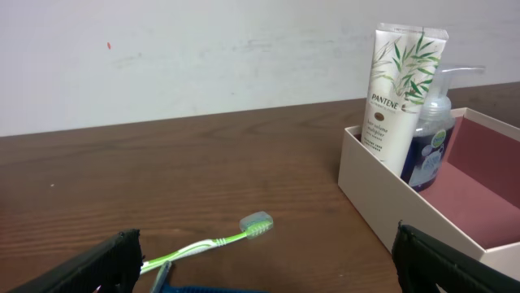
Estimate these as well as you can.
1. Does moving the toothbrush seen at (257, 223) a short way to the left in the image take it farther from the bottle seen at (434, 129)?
Yes.
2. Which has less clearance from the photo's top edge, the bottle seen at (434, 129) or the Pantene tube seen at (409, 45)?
The Pantene tube.
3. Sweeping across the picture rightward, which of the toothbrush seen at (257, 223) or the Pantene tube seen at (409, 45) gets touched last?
The Pantene tube.
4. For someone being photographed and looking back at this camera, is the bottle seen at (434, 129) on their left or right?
Left.
